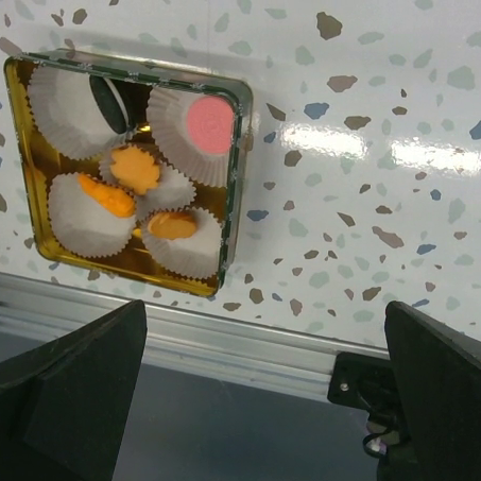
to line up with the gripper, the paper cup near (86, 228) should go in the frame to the right.
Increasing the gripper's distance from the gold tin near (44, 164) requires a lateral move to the right.
